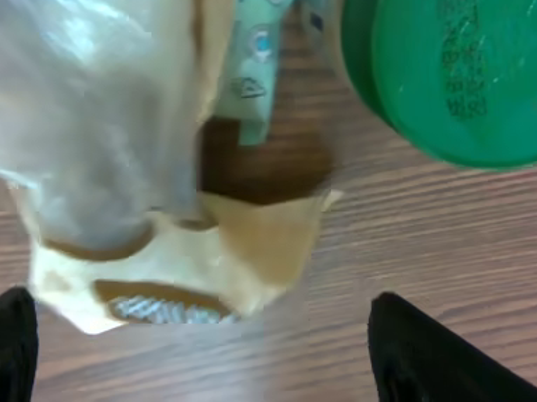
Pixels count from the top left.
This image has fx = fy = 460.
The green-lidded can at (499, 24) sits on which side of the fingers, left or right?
Confirmed: right.
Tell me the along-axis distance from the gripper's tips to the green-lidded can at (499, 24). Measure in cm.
Around 2.3 cm forward.
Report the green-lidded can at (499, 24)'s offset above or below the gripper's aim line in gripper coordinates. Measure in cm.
Go 5.6 cm up.
